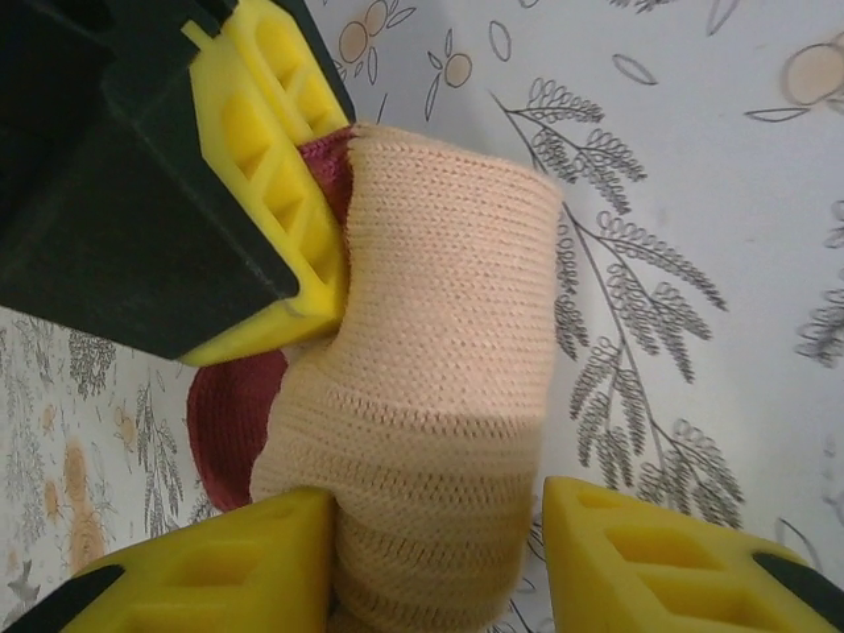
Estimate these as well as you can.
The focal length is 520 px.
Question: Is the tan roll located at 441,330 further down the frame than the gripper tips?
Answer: No.

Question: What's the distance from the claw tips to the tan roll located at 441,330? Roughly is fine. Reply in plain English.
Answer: The tan roll located at 441,330 lies roughly 3 centimeters from the fingertips.

